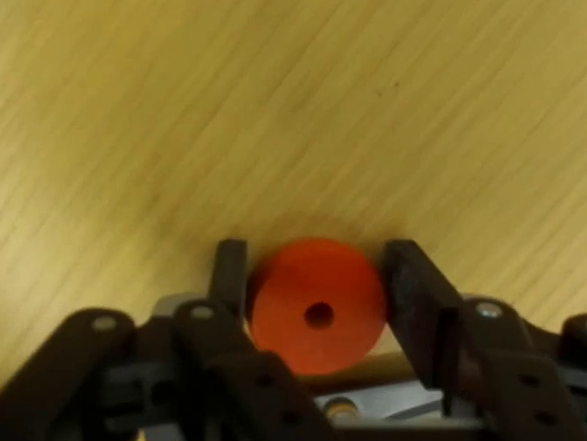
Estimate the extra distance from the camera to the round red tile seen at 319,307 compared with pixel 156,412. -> about 0.050 m
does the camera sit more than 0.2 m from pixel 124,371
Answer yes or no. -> no
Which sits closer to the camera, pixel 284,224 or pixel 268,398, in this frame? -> pixel 268,398
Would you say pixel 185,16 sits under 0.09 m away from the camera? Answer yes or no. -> no
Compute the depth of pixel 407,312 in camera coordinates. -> about 0.166 m
